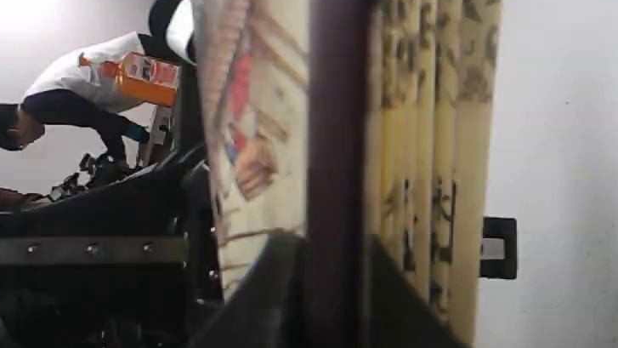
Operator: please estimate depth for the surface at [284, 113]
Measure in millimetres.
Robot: 113mm
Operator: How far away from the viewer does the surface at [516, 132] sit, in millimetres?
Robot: 379mm
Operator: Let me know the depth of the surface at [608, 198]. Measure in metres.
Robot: 0.301m
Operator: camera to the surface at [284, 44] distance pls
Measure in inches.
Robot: 4.3in
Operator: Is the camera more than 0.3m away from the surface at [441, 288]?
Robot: No
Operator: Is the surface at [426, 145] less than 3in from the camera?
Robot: No
